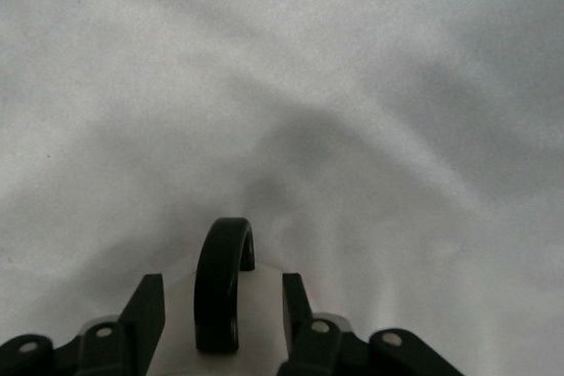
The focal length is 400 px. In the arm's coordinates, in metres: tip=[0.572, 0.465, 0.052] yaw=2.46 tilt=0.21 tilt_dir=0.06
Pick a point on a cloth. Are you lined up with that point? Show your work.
Cloth: pixel (342, 75)
Spot straight below the gripper: (223, 291)
Gap right in the image ≈ 0.049 m
Gap up in the image ≈ 0.085 m
Image right, in the arm's axes = (cos(yaw), sin(yaw)) = (cos(2.46), sin(2.46)) = (-0.777, 0.630)
Image up, in the arm's axes = (-sin(yaw), cos(yaw)) = (-0.630, -0.777)
Move = gap right × image right + gap up × image up = 0.049 × (-0.777, 0.630) + 0.085 × (-0.630, -0.777) = (-0.092, -0.035) m
Goal = tip + move = (0.572, 0.465) + (-0.092, -0.035) = (0.480, 0.430) m
Distance to move = √((-0.092)² + (-0.035)²) = 0.098 m
Lined up (within 0.02 m)? 0.098 ≥ 0.02, so no
